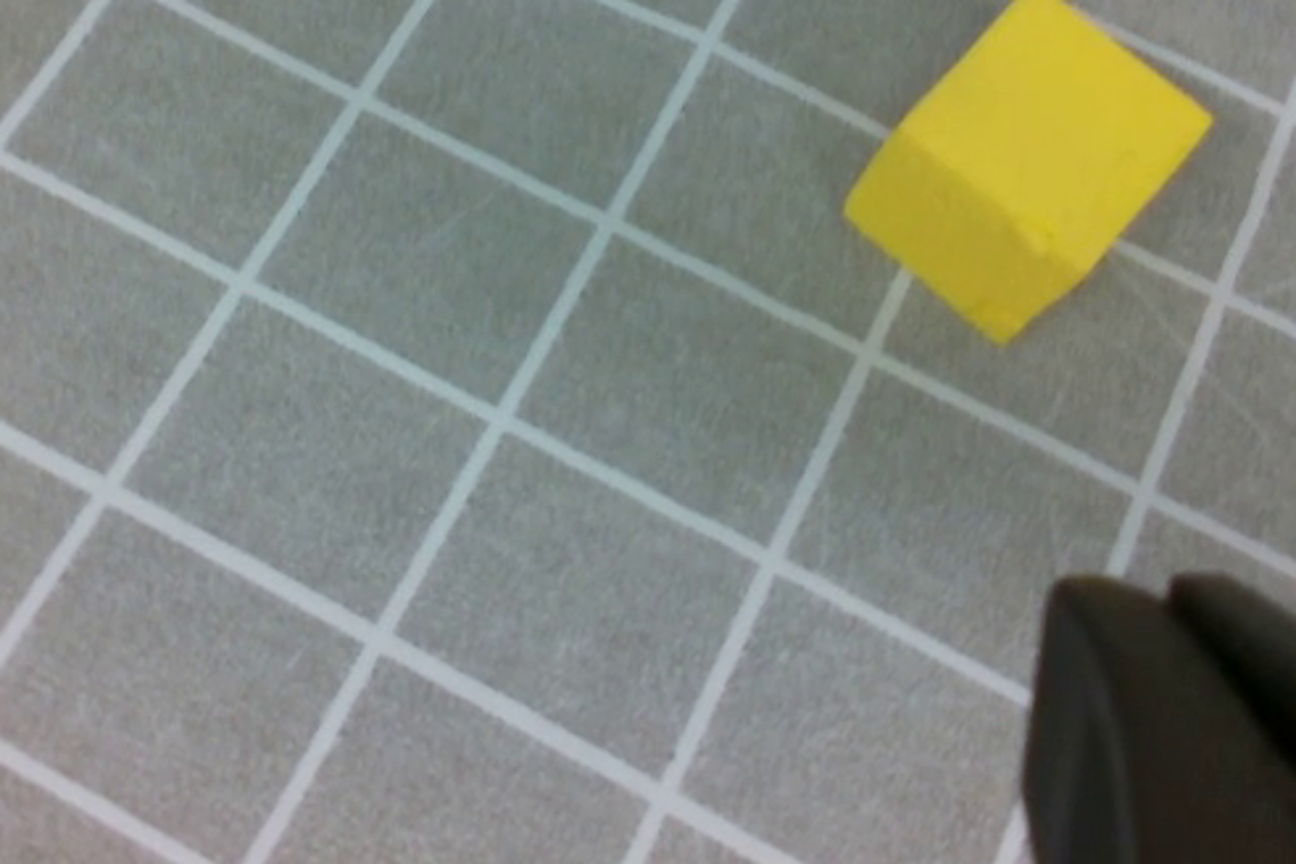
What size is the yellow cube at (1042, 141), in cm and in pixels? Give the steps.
Real size: about 4.8 cm
Edges: (922, 282), (1123, 48)
Size in pixels = sqrt((1123 - 922)^2 + (282 - 48)^2) = 308 px
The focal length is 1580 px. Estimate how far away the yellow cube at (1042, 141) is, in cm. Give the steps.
Distance = focal length * real size / size in pixels = 1580 * 4.8 / 308 = 24.6 cm
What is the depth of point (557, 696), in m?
0.239
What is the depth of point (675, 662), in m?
0.242
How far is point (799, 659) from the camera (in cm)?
24.4
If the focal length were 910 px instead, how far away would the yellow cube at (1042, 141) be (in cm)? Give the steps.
Distance = focal length * real size / size in pixels = 910 * 4.8 / 308 = 14.2 cm
